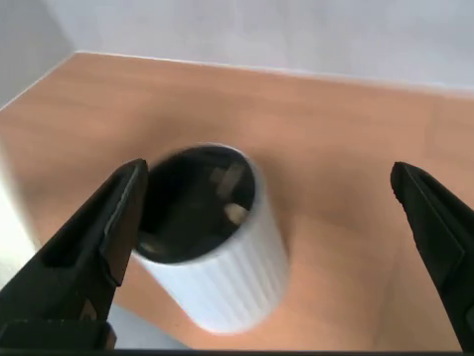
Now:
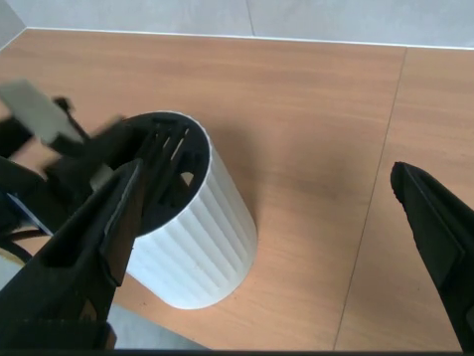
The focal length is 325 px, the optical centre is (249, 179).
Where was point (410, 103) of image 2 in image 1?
[443, 143]
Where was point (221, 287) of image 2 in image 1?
[252, 315]
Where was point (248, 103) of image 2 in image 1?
[282, 134]
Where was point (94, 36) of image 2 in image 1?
[137, 62]
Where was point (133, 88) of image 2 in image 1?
[172, 112]
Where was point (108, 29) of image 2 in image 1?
[151, 56]
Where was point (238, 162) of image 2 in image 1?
[271, 191]
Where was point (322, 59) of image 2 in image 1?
[356, 95]
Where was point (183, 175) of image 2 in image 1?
[229, 207]
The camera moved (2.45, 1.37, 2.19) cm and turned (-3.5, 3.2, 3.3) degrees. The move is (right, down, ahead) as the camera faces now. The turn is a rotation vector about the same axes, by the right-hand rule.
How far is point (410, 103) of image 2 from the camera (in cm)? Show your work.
In image 1: (443, 143)
Lens distortion: small
With the camera's turn undone = (443, 143) rotated by (3.5, -3.2, -3.3) degrees = (418, 114)
Disparity in y = 114 − 103 = 11 px
Pixels from centre = 114 − 179 = -65 px
Depth = (focal length × move down − pixels from centre × move ahead) / disparity = (325 × 1.37 − (-65) × 2.19) / 11 = (445.25 − (-142.35)) / 11 = 587.6 / 11 = 53.4 cm
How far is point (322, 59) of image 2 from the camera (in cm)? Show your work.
In image 1: (356, 95)
Lens distortion: small
With the camera's turn undone = (356, 95) rotated by (3.5, -3.2, -3.3) degrees = (332, 69)
Disparity in x = 332 − 322 = 10 px
Pixels from centre = 332 − 249 = 83 px
Depth = (focal length × move right − pixels from centre × move ahead) / disparity = (325 × 2.45 − 83 × 2.19) / 10 = (796.25 − 181.77) / 10 = 614.48 / 10 = 61.4 cm
